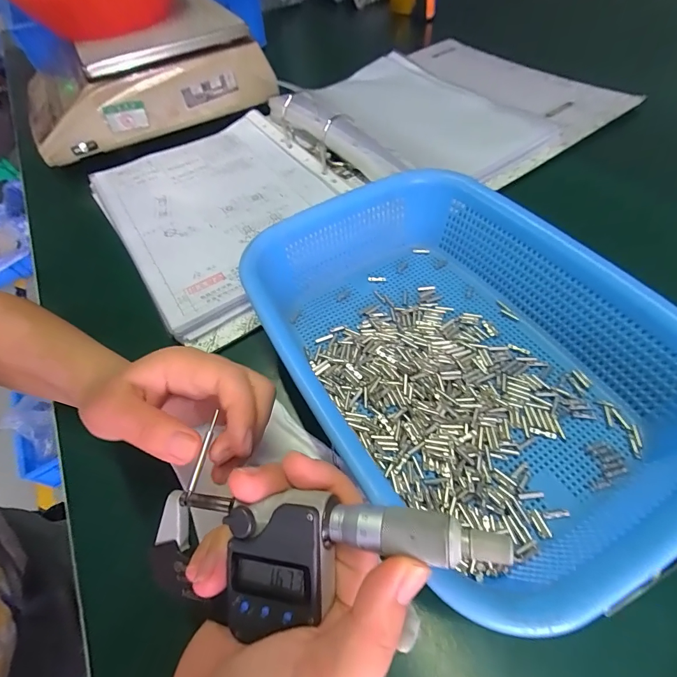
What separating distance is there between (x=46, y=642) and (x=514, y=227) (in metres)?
0.432

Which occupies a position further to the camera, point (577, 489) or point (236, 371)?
point (577, 489)

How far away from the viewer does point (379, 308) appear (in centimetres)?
32.9

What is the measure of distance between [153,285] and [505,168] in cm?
39.4

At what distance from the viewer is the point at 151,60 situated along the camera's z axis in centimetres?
43.9

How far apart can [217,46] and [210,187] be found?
18.1 centimetres

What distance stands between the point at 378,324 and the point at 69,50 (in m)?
0.516

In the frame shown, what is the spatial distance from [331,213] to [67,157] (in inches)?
14.72

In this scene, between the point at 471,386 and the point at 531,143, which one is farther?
the point at 531,143

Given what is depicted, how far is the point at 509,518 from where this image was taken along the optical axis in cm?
22.4

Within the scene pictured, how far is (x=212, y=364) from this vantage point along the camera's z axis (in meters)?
0.198

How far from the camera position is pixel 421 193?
33.4 centimetres

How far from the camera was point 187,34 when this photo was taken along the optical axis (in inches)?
17.71

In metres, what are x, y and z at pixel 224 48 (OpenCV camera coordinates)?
(-0.140, -0.355, 0.463)

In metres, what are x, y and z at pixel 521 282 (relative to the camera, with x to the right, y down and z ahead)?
(0.146, -0.045, 0.303)

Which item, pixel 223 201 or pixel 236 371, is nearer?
pixel 236 371

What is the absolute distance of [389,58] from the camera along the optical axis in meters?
0.549

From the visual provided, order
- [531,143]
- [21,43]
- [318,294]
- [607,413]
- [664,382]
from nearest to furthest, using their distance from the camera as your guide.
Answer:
[664,382] < [607,413] < [318,294] < [531,143] < [21,43]

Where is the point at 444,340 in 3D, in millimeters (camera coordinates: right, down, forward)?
(85, 2, 302)

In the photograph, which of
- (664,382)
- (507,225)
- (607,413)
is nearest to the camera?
(664,382)

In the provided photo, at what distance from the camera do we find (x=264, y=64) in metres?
0.483

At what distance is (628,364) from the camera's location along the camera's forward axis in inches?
9.78

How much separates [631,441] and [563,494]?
0.061m
